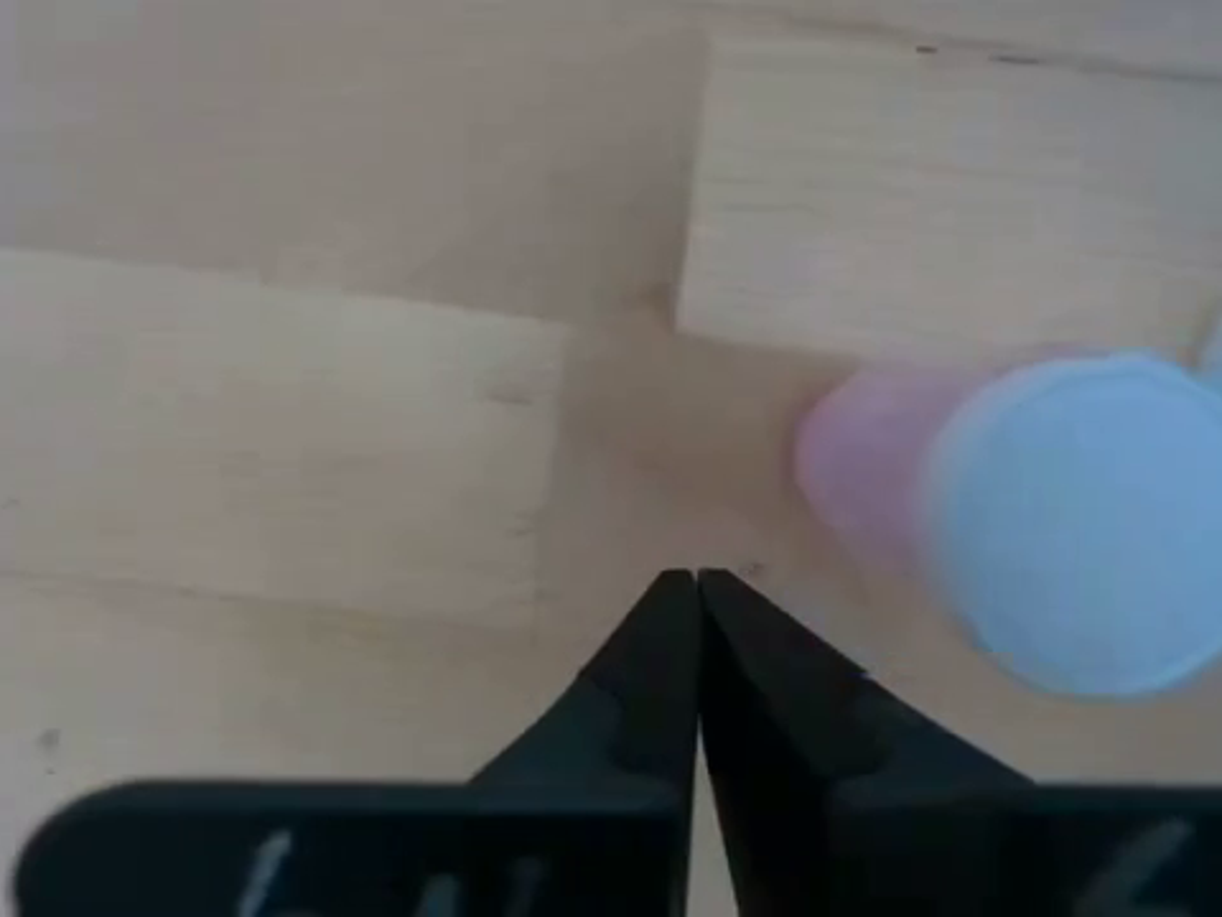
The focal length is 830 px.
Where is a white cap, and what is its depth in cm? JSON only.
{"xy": [1098, 485], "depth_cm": 6.2}
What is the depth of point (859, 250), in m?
0.120
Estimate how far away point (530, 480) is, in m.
0.123
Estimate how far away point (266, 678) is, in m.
0.125
